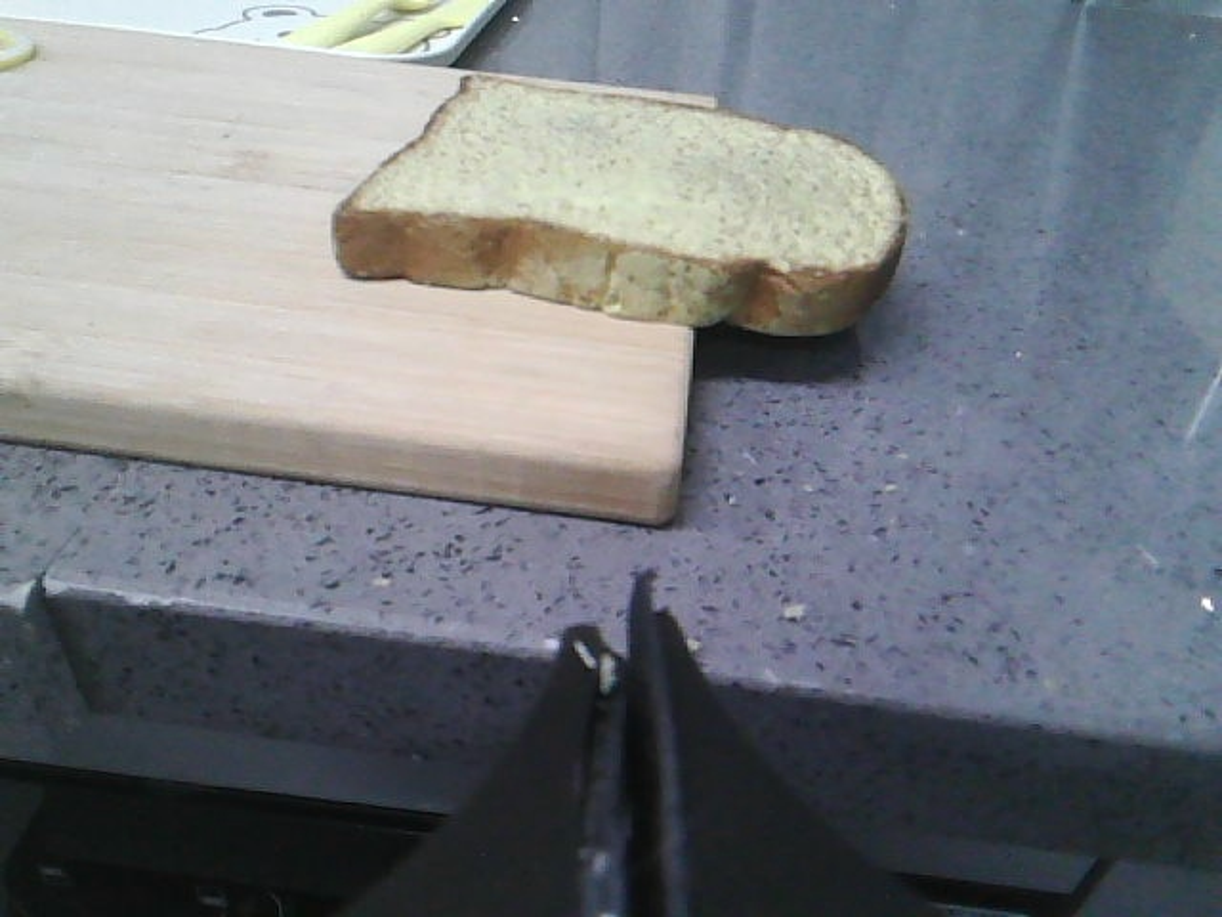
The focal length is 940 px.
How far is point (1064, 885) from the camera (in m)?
0.189
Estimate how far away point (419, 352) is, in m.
0.219
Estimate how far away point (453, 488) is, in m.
0.199
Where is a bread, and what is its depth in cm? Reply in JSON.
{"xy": [640, 218], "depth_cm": 24.5}
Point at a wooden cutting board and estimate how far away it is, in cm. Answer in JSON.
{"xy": [289, 308], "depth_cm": 23.0}
